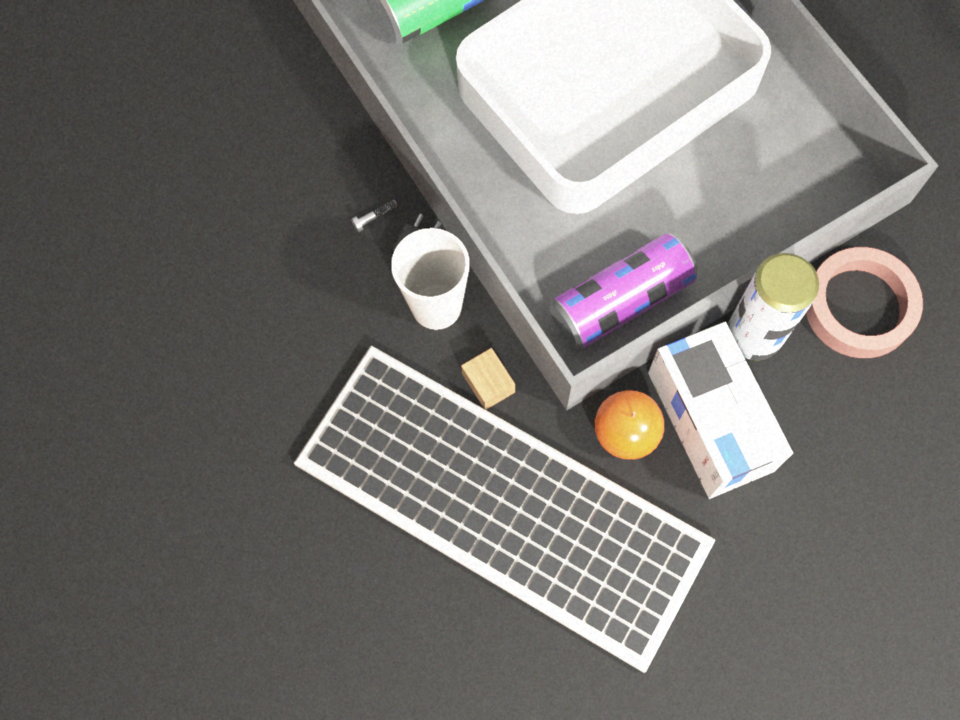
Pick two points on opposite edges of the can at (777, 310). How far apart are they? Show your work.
True size ≈ 5.1 cm
Opposite edges: (747, 289), (796, 324)
Size in pixels = sqrt((796 - 747)^2 + (324 - 289)^2) = 60 px
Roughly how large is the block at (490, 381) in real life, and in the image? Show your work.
True size ≈ 4.5 cm
Opposite edges: (475, 358), (501, 399)
Size in pixels = sqrt((501 - 475)^2 + (399 - 358)^2) = 49 px
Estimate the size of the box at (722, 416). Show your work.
True size ≈ 13.5 cm
Opposite edges: (684, 338), (752, 479)
Size in pixels = sqrt((752 - 684)^2 + (479 - 338)^2) = 157 px
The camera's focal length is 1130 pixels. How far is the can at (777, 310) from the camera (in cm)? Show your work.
Distance = focal length * true size / size in pixels = 1130 * 5.1 / 60 = 96.0 cm
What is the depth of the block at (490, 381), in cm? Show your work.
Distance = focal length * true size / size in pixels = 1130 * 4.5 / 49 = 103.8 cm
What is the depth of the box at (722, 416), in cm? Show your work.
Distance = focal length * true size / size in pixels = 1130 * 13.5 / 157 = 97.2 cm
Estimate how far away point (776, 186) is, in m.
1.112
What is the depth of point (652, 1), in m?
1.179
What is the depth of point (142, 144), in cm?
114.2
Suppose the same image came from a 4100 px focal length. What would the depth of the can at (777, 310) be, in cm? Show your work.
Distance = focal length * true size / size in pixels = 4100 * 5.1 / 60 = 348.5 cm
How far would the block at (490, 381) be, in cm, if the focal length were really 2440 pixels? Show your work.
Distance = focal length * true size / size in pixels = 2440 * 4.5 / 49 = 224.1 cm
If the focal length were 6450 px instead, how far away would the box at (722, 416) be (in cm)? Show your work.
Distance = focal length * true size / size in pixels = 6450 * 13.5 / 157 = 554.6 cm
